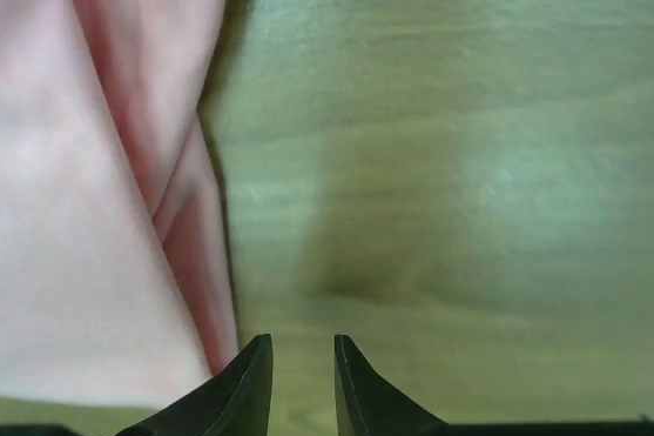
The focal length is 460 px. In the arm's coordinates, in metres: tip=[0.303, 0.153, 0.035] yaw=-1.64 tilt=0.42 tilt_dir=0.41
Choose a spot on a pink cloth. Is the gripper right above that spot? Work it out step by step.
Pink cloth: pixel (80, 190)
Going straight down, the gripper lands at: (317, 304)
Offset right in the picture ≈ -0.064 m
Offset up in the picture ≈ 0.049 m
Picture right, in the arm's axes = (cos(yaw), sin(yaw)) = (cos(-1.64), sin(-1.64)) = (-0.069, -0.998)
Picture up, in the arm's axes = (-sin(yaw), cos(yaw)) = (0.998, -0.069)
Move = offset right × picture right + offset up × picture up = -0.064 × (-0.069, -0.998) + 0.049 × (0.998, -0.069) = (0.053, 0.060) m
New position = tip + move = (0.303, 0.153) + (0.053, 0.060) = (0.356, 0.213) m
Length of the move = √(0.053² + 0.060²) = 0.080 m
Lined up (within 0.02 m)? 0.080 ≥ 0.02, so no
